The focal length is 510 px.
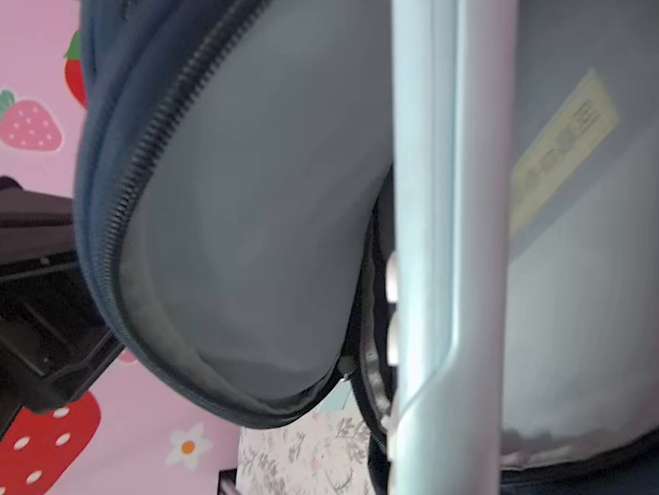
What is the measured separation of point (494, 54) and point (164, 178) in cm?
7.8

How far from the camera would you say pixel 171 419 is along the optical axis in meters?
0.828

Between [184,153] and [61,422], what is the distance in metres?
0.766

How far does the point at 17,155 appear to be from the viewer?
2.532ft

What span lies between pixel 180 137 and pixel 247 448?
710mm

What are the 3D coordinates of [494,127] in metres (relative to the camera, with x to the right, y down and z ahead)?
(0.021, -0.015, 0.063)

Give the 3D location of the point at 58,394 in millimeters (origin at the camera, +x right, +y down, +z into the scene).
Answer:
(-92, 49, 212)

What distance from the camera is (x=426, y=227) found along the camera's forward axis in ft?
0.220

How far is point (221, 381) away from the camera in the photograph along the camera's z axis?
18.5 cm

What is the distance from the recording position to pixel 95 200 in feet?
0.379

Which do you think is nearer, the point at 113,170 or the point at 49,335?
the point at 113,170

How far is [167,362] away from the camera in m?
0.161

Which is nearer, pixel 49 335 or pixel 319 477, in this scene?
pixel 49 335

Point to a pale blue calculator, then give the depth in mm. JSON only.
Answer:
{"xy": [446, 183], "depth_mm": 65}

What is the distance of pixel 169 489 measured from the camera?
82.6cm

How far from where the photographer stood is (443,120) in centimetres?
6.4

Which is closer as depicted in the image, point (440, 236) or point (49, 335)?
point (440, 236)

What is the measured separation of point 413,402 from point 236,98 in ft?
0.235
